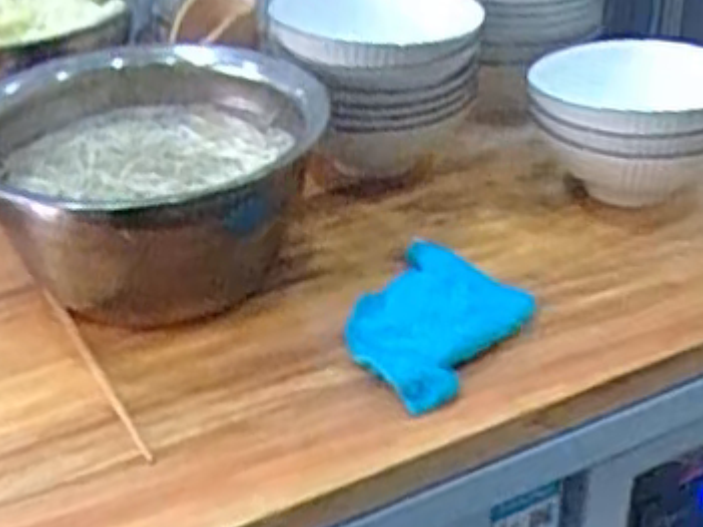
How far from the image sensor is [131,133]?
0.984 meters

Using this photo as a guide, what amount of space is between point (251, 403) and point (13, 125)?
0.352m

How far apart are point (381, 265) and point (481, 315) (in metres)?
0.138

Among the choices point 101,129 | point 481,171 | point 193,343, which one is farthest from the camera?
point 481,171

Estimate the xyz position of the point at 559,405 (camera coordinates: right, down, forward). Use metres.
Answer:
(0.155, 0.106, 0.831)

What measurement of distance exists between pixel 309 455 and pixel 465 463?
0.116 m

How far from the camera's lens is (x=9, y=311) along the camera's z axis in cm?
93.0

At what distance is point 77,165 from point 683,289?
0.529 meters

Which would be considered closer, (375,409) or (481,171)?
(375,409)

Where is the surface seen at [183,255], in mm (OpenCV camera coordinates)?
(-121, -6, 812)

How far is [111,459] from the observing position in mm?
783

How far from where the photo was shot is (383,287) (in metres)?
0.921

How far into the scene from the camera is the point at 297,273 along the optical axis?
97.8 centimetres

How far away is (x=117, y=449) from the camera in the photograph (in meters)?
0.789

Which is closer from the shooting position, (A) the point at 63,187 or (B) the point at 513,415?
(B) the point at 513,415

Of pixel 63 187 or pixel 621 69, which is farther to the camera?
pixel 621 69

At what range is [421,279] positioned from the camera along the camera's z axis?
35.48 inches

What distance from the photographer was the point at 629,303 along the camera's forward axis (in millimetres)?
915

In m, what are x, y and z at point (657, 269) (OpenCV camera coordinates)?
(0.265, 0.005, 0.960)

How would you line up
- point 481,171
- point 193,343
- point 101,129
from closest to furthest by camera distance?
point 193,343
point 101,129
point 481,171

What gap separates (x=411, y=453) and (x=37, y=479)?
10.12 inches

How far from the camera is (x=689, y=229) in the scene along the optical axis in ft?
3.344

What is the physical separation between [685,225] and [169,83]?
488 millimetres
